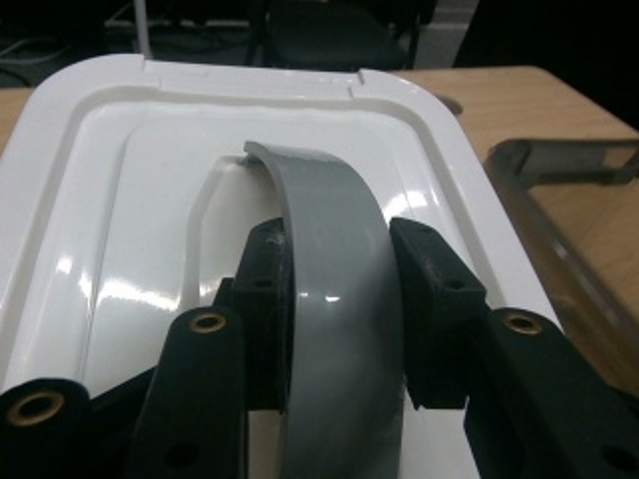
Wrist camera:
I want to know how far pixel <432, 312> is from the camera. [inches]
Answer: 3.0 in
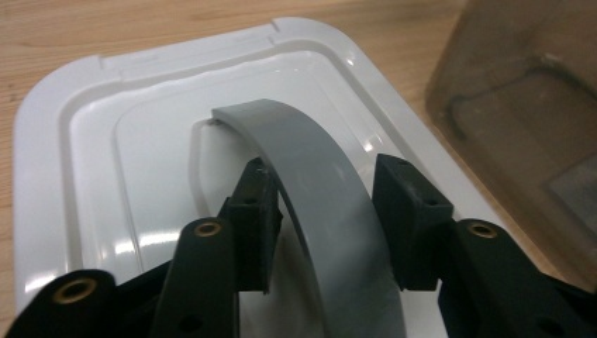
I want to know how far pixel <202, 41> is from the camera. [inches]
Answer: 7.0 in
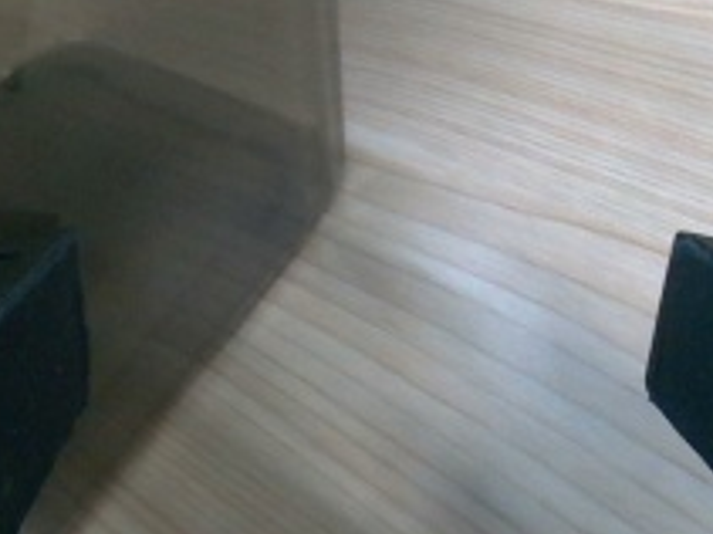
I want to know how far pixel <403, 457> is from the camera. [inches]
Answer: 5.6 in
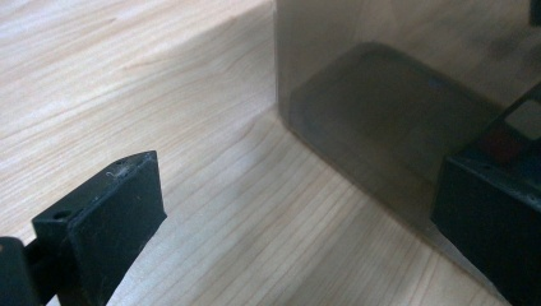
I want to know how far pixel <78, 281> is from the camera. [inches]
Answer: 2.3 in
